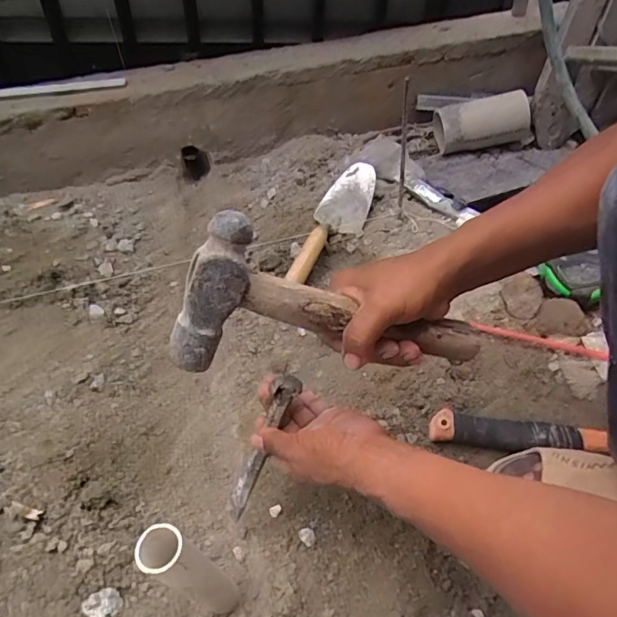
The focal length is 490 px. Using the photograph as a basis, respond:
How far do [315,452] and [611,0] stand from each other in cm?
100.2

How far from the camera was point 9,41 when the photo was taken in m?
1.039

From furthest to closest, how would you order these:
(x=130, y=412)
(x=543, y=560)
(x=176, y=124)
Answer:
(x=176, y=124), (x=130, y=412), (x=543, y=560)

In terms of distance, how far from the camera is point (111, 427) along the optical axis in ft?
1.964

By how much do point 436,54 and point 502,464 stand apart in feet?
2.903

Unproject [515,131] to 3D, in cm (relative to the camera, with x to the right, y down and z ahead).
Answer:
(42.4, -36.3, 101.0)

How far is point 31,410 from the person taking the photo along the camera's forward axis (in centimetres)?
59.8

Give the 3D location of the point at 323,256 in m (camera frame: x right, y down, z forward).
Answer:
(0.025, -0.087, 0.832)

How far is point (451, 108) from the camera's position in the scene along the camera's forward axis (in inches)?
38.86

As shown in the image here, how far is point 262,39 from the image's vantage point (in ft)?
4.239

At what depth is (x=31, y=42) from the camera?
107.3cm

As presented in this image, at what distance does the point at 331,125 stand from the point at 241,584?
894 millimetres

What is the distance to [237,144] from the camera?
1032 mm

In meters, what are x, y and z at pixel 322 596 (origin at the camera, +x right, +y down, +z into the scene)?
(0.014, 0.280, 0.480)

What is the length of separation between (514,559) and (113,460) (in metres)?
0.450

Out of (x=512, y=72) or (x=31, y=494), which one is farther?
(x=512, y=72)

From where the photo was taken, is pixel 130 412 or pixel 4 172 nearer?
pixel 130 412

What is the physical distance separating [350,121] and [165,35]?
0.472m

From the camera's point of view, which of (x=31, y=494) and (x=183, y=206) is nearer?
(x=31, y=494)

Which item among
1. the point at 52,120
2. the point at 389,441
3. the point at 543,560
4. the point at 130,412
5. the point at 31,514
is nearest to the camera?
the point at 543,560

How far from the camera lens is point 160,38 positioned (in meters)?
1.129

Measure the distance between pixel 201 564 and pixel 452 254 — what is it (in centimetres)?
41.0

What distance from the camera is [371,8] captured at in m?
1.118
